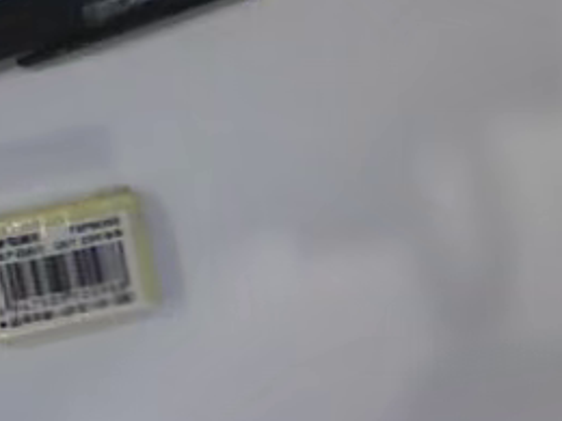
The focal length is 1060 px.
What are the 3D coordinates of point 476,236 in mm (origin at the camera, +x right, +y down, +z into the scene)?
(39, 5, 218)

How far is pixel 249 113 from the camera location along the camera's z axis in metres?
0.202

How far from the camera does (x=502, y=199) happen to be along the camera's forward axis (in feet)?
0.719

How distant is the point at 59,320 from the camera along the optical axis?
0.590ft

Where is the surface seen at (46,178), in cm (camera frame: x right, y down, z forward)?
(-4.3, -0.6, 19.0)

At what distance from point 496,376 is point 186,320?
66 mm

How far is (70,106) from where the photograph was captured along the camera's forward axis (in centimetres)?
19.1

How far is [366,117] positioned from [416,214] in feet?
0.072

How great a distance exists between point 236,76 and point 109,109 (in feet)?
0.082

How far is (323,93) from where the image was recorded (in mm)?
206

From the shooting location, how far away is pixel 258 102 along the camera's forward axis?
0.202 meters

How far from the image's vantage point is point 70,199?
0.627 feet

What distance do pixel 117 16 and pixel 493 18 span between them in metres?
0.077

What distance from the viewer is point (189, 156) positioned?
0.198 meters

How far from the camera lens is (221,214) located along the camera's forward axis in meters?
0.201

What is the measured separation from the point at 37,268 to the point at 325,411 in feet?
0.217

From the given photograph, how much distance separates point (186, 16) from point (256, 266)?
0.161 feet

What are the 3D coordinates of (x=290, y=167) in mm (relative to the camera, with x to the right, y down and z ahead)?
(2, -8, 205)
